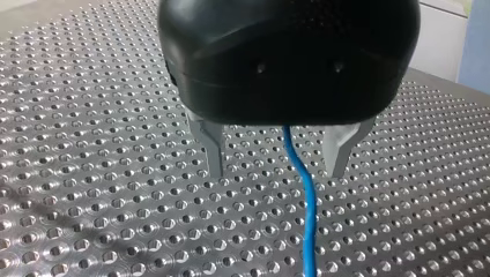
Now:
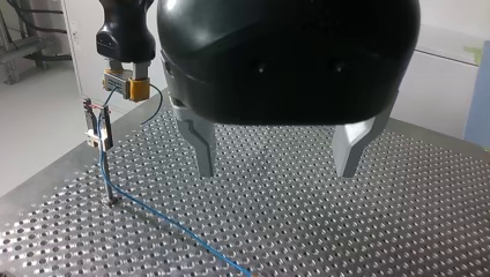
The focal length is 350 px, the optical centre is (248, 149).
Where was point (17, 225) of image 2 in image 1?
out of view
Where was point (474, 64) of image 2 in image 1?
[463, 15]
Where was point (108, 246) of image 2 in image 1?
out of view
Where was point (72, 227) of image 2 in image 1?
out of view
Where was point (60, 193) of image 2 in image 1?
out of view
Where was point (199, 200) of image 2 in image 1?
[97, 146]
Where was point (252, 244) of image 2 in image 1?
[194, 223]
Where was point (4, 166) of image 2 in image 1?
out of view
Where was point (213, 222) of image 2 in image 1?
[120, 184]
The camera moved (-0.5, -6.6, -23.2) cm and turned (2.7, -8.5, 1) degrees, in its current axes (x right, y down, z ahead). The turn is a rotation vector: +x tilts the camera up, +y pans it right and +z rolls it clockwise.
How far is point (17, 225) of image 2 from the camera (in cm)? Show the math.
In image 1: out of view, so can't triangulate
Estimated depth ≈ 46.8 cm
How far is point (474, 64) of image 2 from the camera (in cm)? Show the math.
In image 1: (463, 15)
Lens distortion: small
With the camera's turn undone = (463, 15) rotated by (-2.7, 8.5, -1) degrees = (535, 15)
Disparity in x = 535 - 474 = 61 px
Pixels from centre = 535 - 248 = 287 px
Depth = (focal length × move right - pixels from centre × move ahead) / disparity = (350 × (-0.5) - 287 × (-23.2)) / 61 = (-175 - (-6658.4)) / 61 = 6483.4 / 61 = 106.3 cm
